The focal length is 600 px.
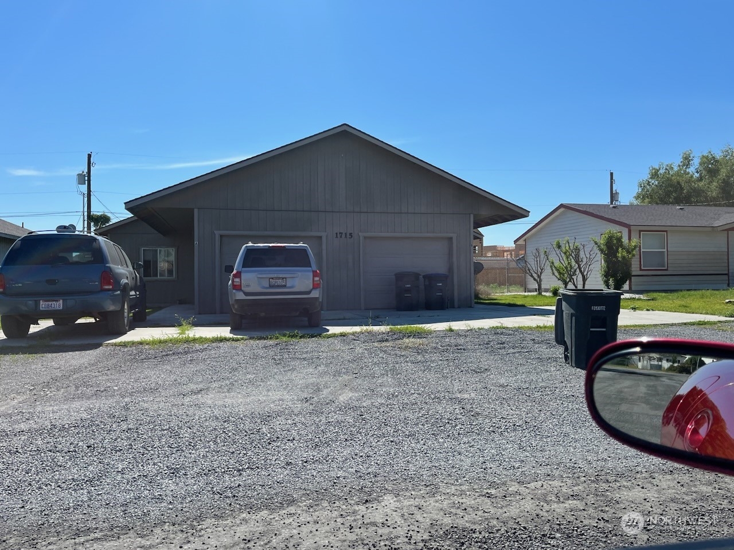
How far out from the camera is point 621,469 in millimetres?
3924

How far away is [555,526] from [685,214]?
97.1ft

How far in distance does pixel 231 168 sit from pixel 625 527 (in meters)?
14.3

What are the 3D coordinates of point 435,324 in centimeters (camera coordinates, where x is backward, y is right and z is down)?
(-1266, 145, 105)

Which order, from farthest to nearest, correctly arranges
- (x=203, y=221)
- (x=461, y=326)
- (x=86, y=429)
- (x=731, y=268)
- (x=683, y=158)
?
(x=683, y=158) → (x=731, y=268) → (x=203, y=221) → (x=461, y=326) → (x=86, y=429)

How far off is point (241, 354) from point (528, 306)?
12.1 meters

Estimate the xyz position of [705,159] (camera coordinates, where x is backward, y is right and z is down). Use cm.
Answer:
(-5612, 3167, -1083)

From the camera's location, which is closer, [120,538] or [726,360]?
[726,360]

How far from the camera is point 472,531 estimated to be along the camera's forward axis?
303 centimetres

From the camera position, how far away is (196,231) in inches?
623

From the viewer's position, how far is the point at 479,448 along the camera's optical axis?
14.3 ft

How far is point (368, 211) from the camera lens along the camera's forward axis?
56.2ft

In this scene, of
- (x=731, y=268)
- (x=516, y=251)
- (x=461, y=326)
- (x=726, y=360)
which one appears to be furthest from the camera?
(x=516, y=251)

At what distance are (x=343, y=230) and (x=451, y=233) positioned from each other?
3253 mm

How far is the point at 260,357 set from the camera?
333 inches

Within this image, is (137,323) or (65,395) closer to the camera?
(65,395)

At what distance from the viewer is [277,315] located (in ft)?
44.5

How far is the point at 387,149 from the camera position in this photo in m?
17.1

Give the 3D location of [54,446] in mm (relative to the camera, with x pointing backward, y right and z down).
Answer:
(-4387, -2286, 1258)

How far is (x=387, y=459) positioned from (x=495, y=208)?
48.1 ft

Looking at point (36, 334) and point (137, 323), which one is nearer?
point (36, 334)

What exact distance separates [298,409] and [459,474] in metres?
2.03

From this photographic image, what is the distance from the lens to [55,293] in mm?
10359
